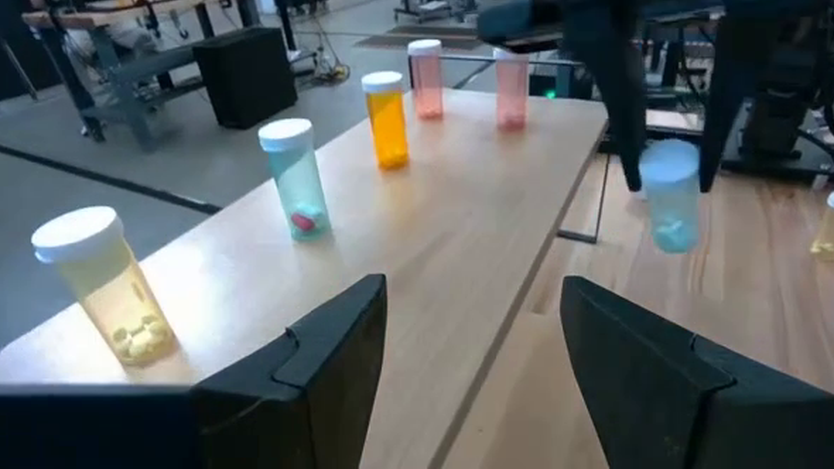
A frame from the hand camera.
Prompt: Are my fingertips within 23cm of the pink bottle located at (424, 50)? Write 1 for yes and 0 for no.
Response: 0

Prompt: How far left or right should I steer the arm to line up with the yellow bottle located at (383, 88)?
Response: 4.7cm left to line up with the yellow bottle located at (383, 88).

Prompt: Let me know the depth of the yellow bottle located at (383, 88).
Response: Approximately 28.8cm.

Prompt: In the gripper's own frame, where vertically is the yellow bottle located at (383, 88) compared with the gripper's line of pointing?
Response: Roughly 3.4cm up.

